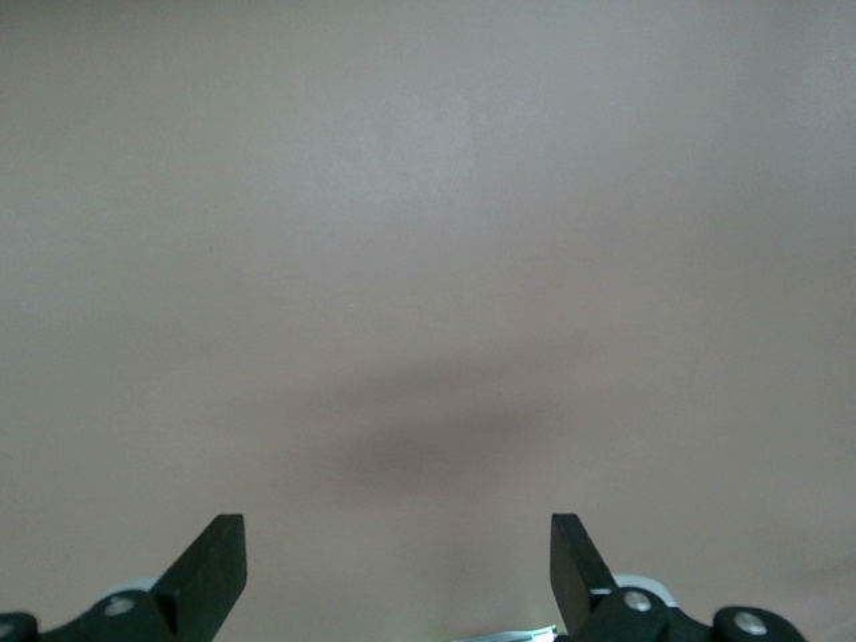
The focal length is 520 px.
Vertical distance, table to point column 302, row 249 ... 0.0 centimetres
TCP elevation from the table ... 45.0 centimetres
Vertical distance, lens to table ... 60.2 centimetres
